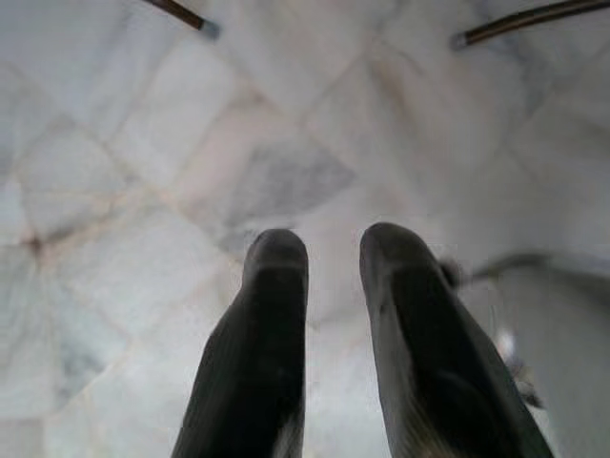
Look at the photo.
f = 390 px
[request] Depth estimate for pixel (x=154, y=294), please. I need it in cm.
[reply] Roughly 67.9 centimetres.
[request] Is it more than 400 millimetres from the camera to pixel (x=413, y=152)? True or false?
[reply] True.
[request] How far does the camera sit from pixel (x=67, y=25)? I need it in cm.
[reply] The camera is 78.9 centimetres from pixel (x=67, y=25).
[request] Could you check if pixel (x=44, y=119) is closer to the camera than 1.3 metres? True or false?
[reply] True.
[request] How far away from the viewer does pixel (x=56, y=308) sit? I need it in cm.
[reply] Approximately 70.2 centimetres.
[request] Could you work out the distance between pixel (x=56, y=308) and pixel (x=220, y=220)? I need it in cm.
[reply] That's roughly 34.8 centimetres.
